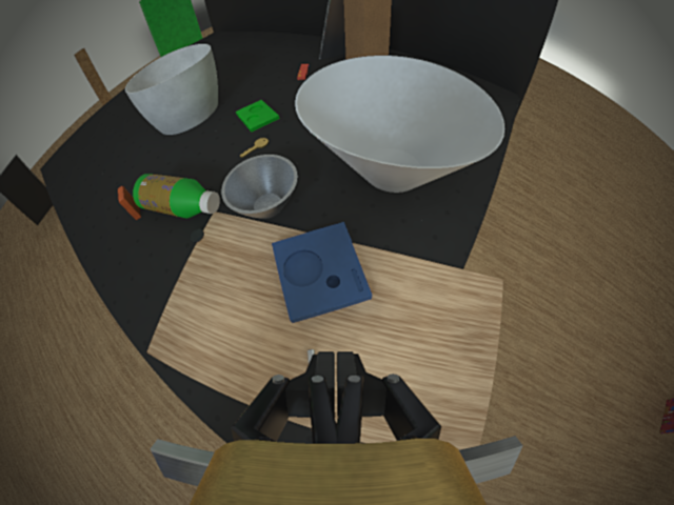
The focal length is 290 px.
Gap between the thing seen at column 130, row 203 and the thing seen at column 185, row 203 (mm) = 13
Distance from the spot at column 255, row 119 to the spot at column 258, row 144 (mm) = 83
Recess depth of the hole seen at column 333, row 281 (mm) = 12
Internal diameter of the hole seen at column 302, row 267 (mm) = 47
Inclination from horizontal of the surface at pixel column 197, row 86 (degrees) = 83
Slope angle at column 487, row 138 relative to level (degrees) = 59
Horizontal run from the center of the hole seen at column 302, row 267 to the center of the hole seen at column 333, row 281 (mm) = 40
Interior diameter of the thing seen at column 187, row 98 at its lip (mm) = 195
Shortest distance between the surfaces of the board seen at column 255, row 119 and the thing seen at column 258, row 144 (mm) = 36
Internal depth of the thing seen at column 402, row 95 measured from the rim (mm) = 129
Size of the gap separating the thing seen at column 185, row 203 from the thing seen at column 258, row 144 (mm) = 95
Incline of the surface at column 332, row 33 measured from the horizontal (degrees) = 67
